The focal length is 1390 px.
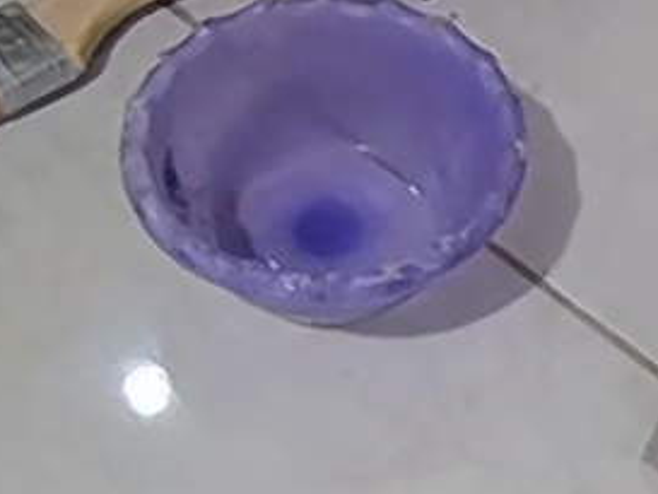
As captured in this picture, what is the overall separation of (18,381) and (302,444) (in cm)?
9.7

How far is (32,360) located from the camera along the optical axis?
1.540 ft

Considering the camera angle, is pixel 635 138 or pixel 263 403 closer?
pixel 263 403

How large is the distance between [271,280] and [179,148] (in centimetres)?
8.8

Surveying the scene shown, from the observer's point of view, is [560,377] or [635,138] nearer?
[560,377]

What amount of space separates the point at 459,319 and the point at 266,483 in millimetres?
88

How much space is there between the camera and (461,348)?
46.7 cm

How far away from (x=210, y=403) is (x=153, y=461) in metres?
0.026

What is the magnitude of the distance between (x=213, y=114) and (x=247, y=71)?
0.80 inches

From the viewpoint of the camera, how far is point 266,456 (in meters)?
0.444

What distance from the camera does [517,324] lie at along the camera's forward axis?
18.62 inches

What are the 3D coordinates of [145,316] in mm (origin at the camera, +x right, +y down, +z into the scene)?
(-62, 23, 473)

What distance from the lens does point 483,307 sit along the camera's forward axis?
47.7 cm

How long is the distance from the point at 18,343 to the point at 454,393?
0.148m

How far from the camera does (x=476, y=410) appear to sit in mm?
453

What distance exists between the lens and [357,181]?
0.508 meters

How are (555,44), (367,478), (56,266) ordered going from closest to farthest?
1. (367,478)
2. (56,266)
3. (555,44)

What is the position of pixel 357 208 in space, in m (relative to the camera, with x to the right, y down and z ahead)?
(0.010, -0.014, 0.500)

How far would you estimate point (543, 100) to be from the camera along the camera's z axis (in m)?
0.537

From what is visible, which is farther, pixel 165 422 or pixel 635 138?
pixel 635 138

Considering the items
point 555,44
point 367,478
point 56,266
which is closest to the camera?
point 367,478

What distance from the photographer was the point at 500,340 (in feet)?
1.540

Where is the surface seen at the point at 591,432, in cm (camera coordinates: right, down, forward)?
(8.4, 5.9, 44.6)
